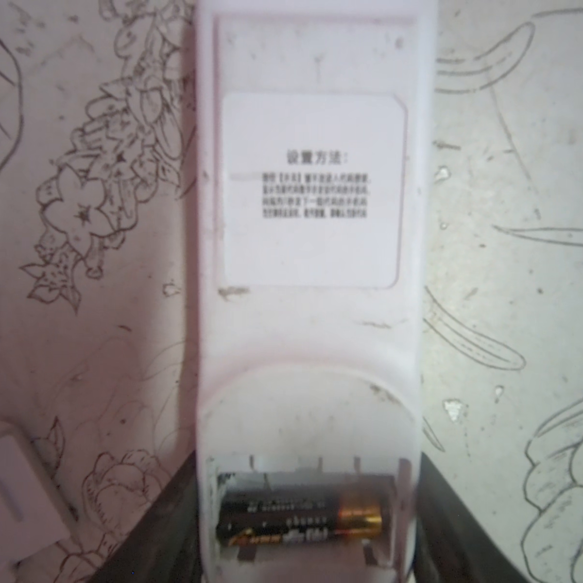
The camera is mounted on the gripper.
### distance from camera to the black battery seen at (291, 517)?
The black battery seen at (291, 517) has a depth from the camera of 3.3 inches.

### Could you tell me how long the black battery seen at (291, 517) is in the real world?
In the real world, the longest dimension of the black battery seen at (291, 517) is about 1.7 inches.

